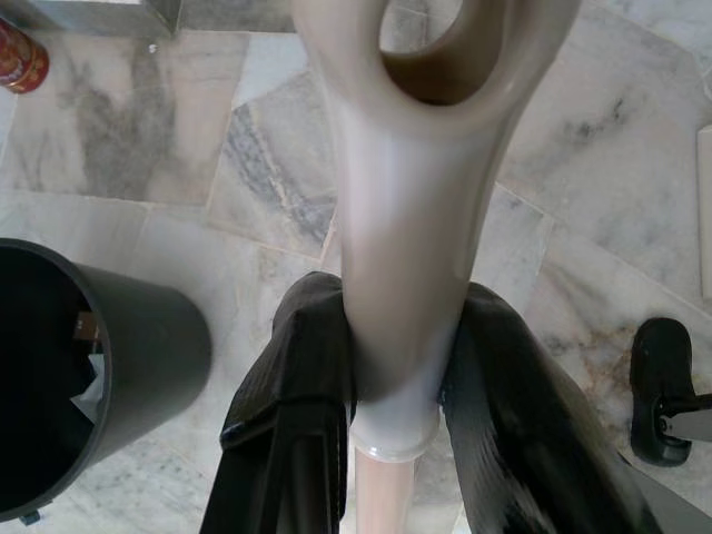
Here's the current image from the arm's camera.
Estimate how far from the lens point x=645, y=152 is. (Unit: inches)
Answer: 26.2 inches
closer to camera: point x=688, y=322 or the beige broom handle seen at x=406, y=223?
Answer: the beige broom handle seen at x=406, y=223
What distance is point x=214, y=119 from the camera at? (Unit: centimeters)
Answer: 78.0 centimeters
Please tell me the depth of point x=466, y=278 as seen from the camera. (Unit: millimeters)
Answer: 74 millimeters
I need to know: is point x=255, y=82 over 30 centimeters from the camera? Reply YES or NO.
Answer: YES
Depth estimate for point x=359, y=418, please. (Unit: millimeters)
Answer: 94 millimeters
